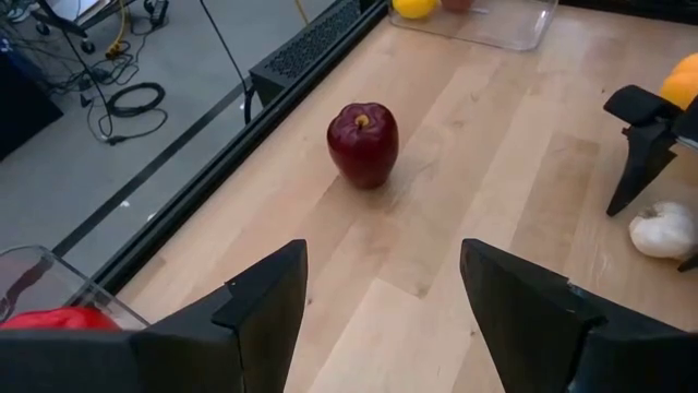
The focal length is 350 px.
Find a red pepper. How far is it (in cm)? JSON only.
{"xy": [67, 317], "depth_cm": 24.4}
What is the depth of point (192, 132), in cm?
175.6
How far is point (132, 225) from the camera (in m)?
1.458
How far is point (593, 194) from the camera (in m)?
0.346
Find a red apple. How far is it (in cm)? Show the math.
Position in the image: (362, 131)
Opposite edges: (360, 104), (365, 188)
Size in pixels = √((365 - 360)² + (188 - 104)²) = 84 px
Physical size ≈ 8.3 cm
Distance = focal length × physical size / size in pixels = 350 × 8.3 / 84 = 34.6 cm
